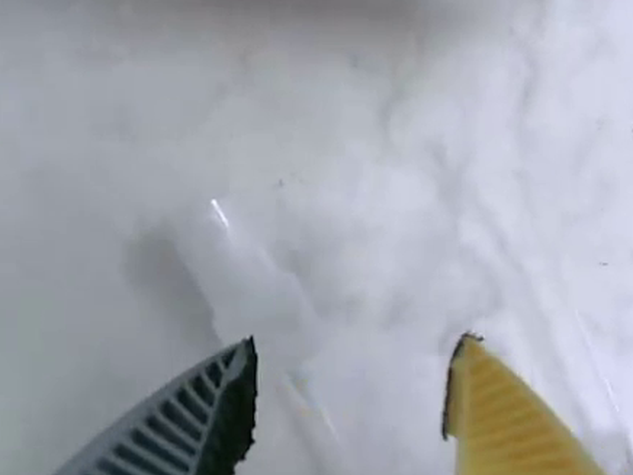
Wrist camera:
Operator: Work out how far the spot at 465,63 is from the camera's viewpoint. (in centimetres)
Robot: The spot at 465,63 sits about 19.4 centimetres away.
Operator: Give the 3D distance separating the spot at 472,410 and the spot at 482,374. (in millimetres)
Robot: Straight line: 12 millimetres.
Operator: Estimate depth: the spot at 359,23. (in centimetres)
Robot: The camera is 18.2 centimetres from the spot at 359,23.
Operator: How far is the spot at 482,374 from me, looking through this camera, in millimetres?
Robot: It's 123 millimetres away.
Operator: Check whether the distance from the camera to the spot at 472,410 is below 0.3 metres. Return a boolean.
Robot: True
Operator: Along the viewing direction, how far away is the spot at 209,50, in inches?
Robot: 6.6 inches from the camera.
